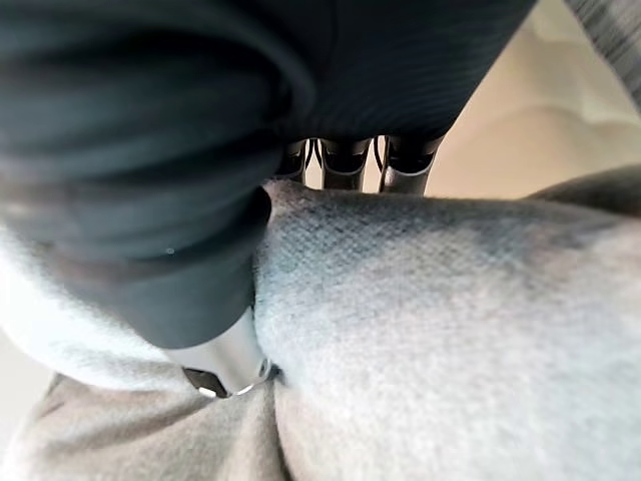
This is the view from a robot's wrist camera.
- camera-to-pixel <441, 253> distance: 6 cm
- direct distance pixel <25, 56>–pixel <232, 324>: 5 cm
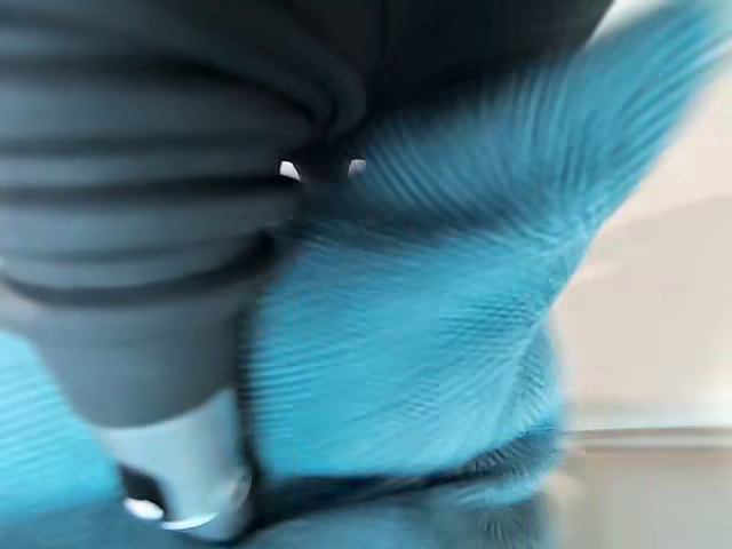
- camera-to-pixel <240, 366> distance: 7 cm
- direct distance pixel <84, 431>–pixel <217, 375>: 4 cm
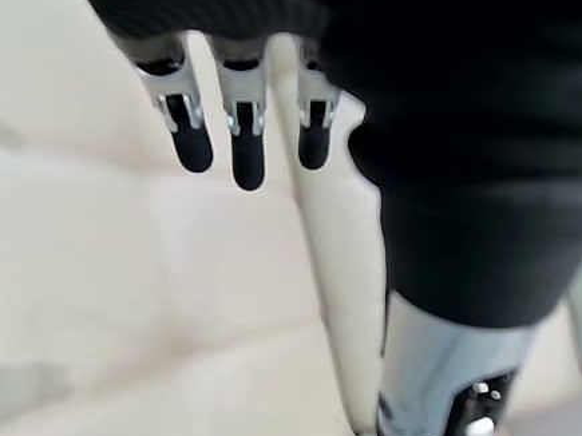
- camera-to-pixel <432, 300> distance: 7 cm
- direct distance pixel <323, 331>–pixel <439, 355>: 56 cm
